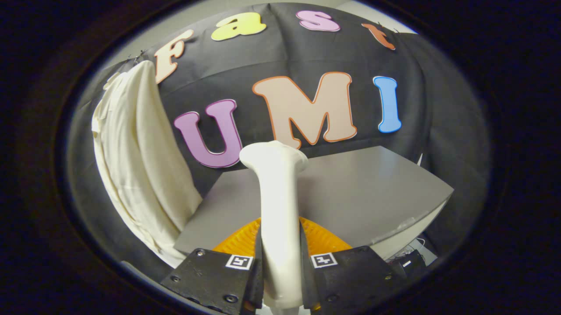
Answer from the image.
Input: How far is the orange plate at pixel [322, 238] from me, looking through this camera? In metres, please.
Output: I'd estimate 0.094 m.
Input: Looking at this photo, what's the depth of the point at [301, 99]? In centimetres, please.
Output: Its depth is about 43.7 cm.
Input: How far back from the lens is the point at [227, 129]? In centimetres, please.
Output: It's roughly 47.6 cm from the lens.
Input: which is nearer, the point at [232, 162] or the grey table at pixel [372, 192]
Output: I'd say the grey table at pixel [372, 192].
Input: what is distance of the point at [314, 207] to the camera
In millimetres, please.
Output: Maybe 220 mm.
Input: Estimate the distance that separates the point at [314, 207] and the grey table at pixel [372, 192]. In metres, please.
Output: roughly 0.112 m
